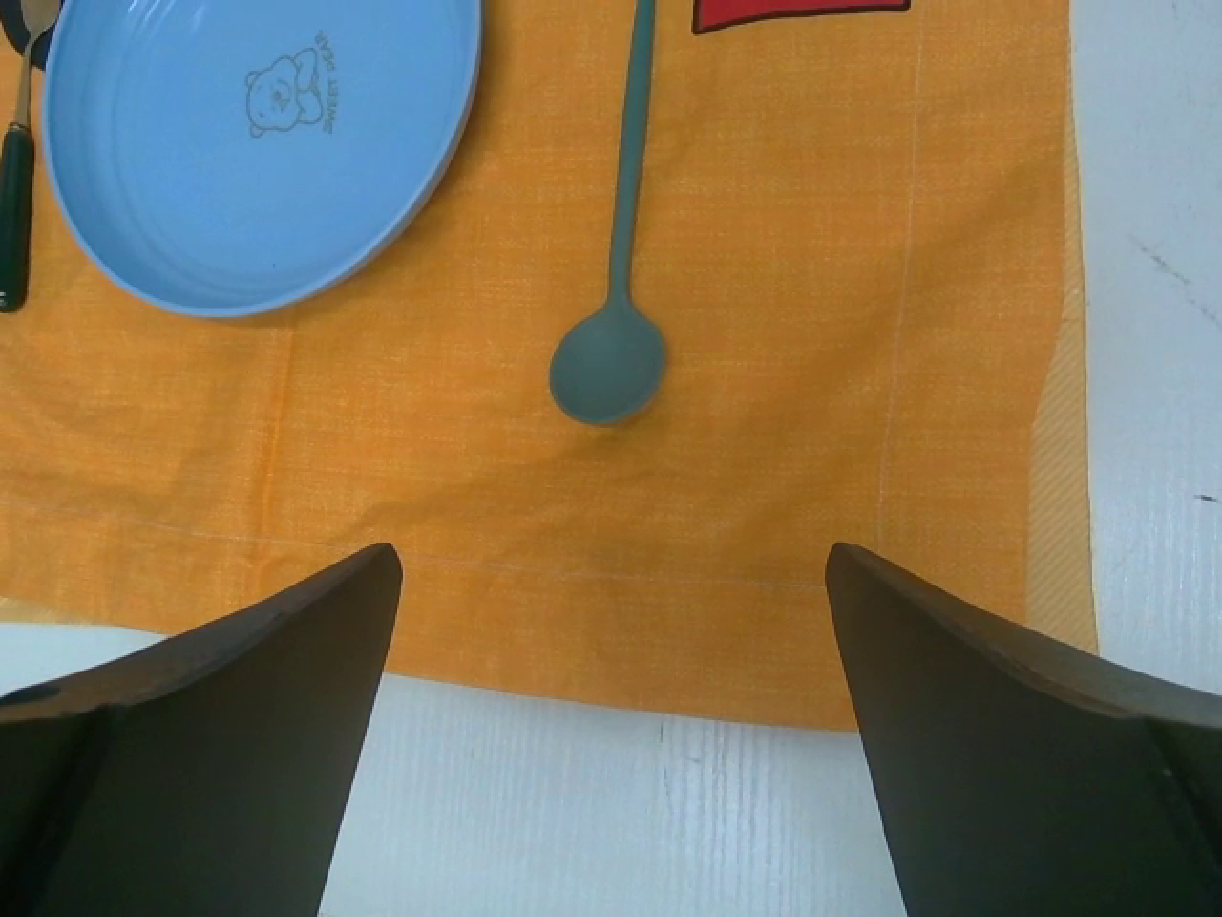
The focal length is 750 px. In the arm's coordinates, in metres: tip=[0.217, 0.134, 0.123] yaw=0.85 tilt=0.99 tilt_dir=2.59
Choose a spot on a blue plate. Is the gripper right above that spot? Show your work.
Blue plate: pixel (243, 148)
Going straight down, the gripper lands at: (692, 547)
Offset right in the image: about -0.186 m
Offset up in the image: about 0.168 m
Image right, in the arm's axes = (cos(yaw), sin(yaw)) = (cos(0.85), sin(0.85)) = (0.660, 0.751)
Image up, in the arm's axes = (-sin(yaw), cos(yaw)) = (-0.751, 0.660)
Move = offset right * image right + offset up * image up = -0.186 * (0.660, 0.751) + 0.168 * (-0.751, 0.660) = (-0.249, -0.029) m
Target = tip + move = (0.217, 0.134) + (-0.249, -0.029) = (-0.032, 0.105) m
Distance to move = sqrt((-0.249)^2 + (-0.029)^2) = 0.251 m
Lined up (within 0.02 m)? 0.251 >= 0.02, so no
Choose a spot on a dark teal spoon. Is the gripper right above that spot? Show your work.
Dark teal spoon: pixel (608, 363)
Going straight down, the gripper lands at: (692, 547)
Offset right in the image: about -0.028 m
Offset up in the image: about 0.065 m
Image right, in the arm's axes = (cos(yaw), sin(yaw)) = (cos(0.85), sin(0.85)) = (0.660, 0.751)
Image up, in the arm's axes = (-sin(yaw), cos(yaw)) = (-0.751, 0.660)
Move = offset right * image right + offset up * image up = -0.028 * (0.660, 0.751) + 0.065 * (-0.751, 0.660) = (-0.067, 0.022) m
Target = tip + move = (0.217, 0.134) + (-0.067, 0.022) = (0.150, 0.156) m
Distance to move = sqrt((-0.067)^2 + 0.022^2) = 0.071 m
Lined up (within 0.02 m)? 0.071 >= 0.02, so no
